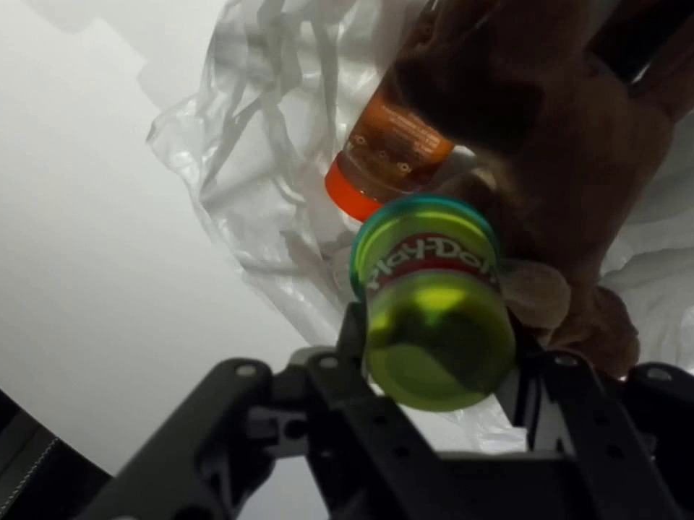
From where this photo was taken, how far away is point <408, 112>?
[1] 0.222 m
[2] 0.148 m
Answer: 1
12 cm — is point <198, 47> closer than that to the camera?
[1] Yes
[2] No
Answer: 2
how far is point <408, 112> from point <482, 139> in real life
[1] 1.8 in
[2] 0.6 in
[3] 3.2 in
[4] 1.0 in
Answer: 1
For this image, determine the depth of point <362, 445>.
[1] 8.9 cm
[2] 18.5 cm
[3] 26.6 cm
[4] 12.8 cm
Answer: 1
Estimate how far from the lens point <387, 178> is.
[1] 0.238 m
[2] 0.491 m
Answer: 1
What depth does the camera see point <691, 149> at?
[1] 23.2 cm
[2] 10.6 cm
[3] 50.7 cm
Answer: 1
